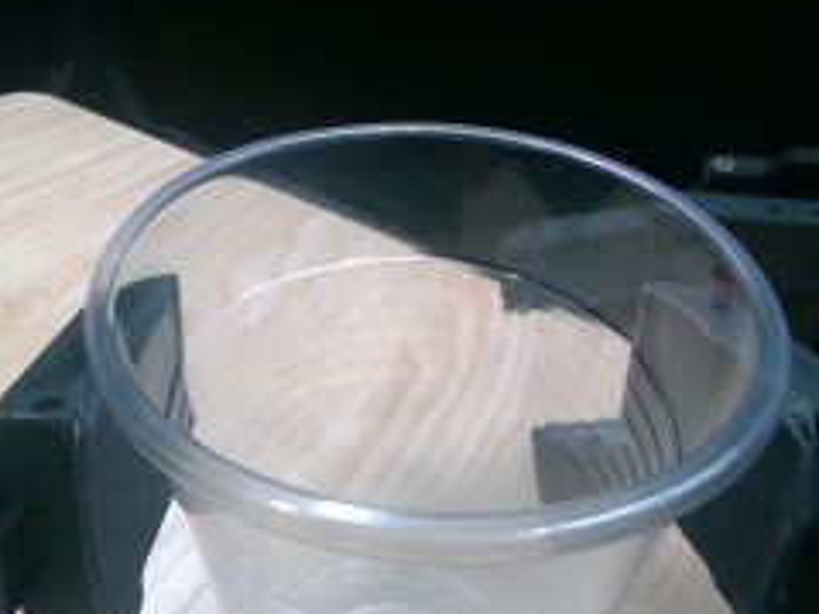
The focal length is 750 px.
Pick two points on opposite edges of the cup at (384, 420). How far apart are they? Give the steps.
Actual size ≈ 5.7 cm
Endpoints: (118, 420), (776, 420)
Apparent size = 776 − 118 = 658 px
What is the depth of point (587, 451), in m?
0.113
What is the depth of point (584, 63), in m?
0.858
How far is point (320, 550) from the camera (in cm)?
6.3
